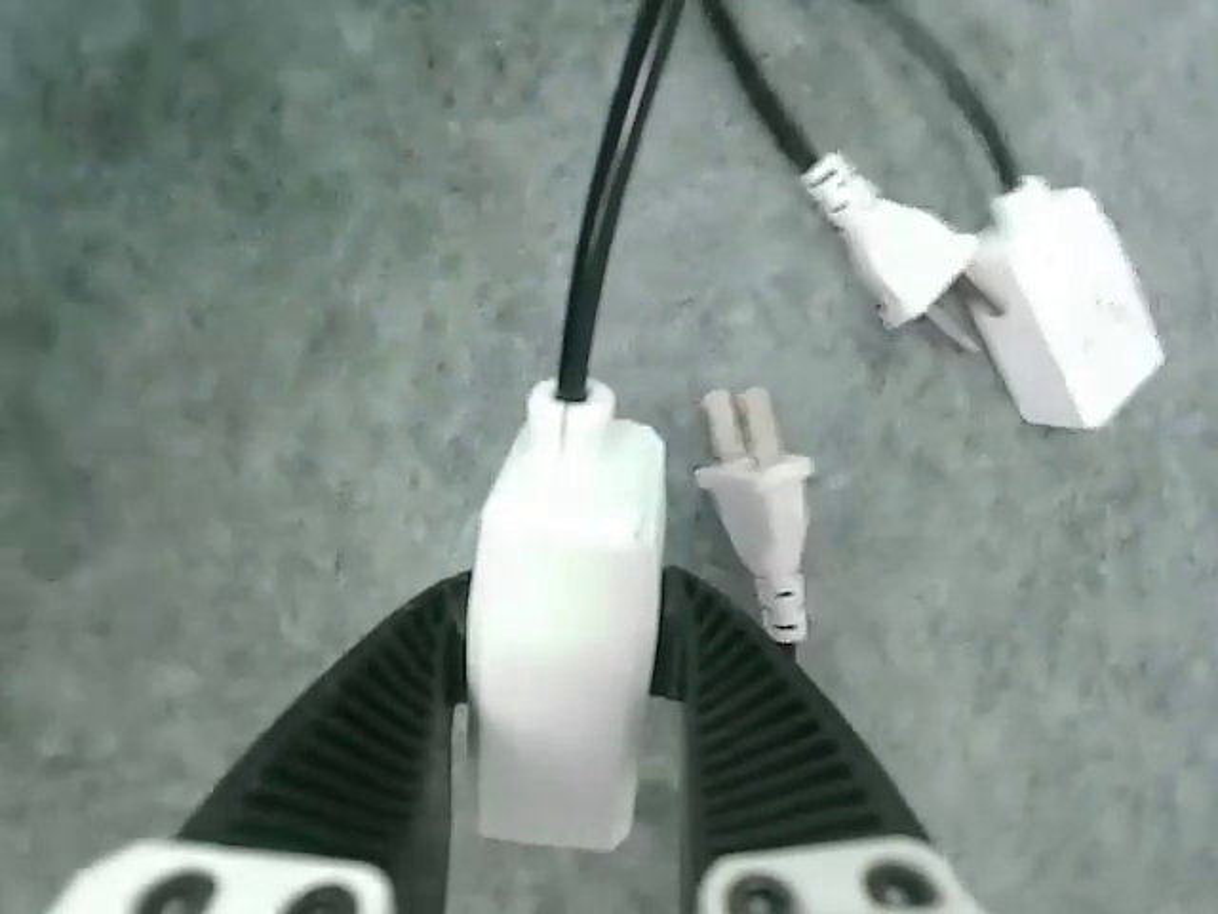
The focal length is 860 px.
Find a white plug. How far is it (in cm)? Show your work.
Pixel: (1072, 341)
Endpoints: (984, 337), (1134, 271)
Size in pixels = sqrt((1134 - 984)**2 + (337 - 271)**2) = 164 px
Actual size ~ 3.7 cm
Depth = focal length * actual size / size in pixels = 860 * 3.7 / 164 = 19.4 cm
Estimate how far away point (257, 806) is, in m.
0.082
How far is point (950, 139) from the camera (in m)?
0.210
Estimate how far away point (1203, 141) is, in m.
0.244
